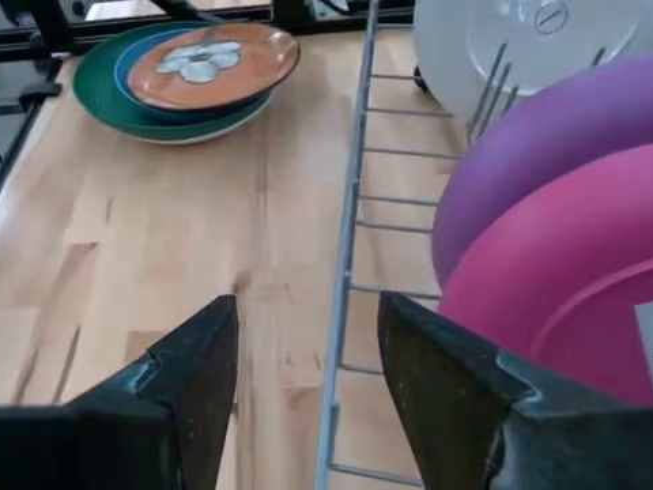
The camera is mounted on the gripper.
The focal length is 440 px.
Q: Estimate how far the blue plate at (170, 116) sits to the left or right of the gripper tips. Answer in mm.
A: left 124 millimetres
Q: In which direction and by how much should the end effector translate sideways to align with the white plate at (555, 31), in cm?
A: right 24 centimetres
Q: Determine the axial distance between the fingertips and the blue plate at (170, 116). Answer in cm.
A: approximately 43 centimetres
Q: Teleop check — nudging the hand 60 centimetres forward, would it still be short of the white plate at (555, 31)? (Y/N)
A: N
